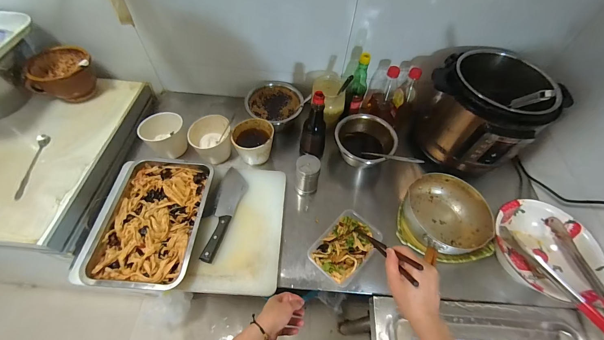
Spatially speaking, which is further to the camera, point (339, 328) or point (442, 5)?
point (339, 328)

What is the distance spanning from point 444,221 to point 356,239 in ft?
0.839

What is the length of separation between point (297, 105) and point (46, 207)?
652 millimetres

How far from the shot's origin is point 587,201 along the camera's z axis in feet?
2.042

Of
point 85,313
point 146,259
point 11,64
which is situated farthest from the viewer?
point 85,313

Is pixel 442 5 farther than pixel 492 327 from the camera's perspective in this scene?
Yes

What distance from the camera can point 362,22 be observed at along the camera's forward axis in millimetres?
932

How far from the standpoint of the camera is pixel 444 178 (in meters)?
0.698

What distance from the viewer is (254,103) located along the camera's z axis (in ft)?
2.659

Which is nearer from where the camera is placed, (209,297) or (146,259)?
(146,259)

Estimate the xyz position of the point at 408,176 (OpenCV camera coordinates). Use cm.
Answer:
(35.4, 2.1, 89.0)

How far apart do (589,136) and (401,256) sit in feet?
1.943

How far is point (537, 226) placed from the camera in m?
0.669

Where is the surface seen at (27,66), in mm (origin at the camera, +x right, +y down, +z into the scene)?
(-734, -277, 719)

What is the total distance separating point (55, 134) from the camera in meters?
0.721

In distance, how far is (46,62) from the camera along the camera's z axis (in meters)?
0.745

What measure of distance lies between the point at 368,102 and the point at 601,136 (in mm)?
544

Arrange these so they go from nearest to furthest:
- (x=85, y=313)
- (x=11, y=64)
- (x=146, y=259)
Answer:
(x=146, y=259) < (x=11, y=64) < (x=85, y=313)

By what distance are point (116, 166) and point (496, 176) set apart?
1131 millimetres

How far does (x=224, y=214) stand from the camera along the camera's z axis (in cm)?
64.9

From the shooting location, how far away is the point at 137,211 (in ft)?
2.025

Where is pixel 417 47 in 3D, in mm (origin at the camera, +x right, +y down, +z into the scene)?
(375, -399, 875)

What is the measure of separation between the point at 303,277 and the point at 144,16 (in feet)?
2.554
